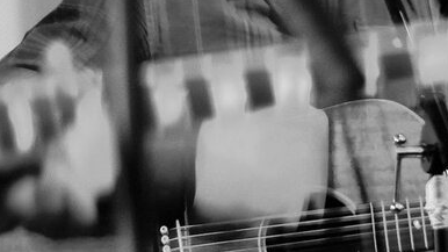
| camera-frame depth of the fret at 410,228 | 104.3 centimeters. |
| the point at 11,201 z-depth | 97.9 centimeters. |
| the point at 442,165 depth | 83.4 centimeters. |
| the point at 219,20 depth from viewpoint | 114.3 centimeters. |
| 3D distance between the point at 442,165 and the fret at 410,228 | 21.7 centimeters. |
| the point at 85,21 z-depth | 108.5 centimeters. |
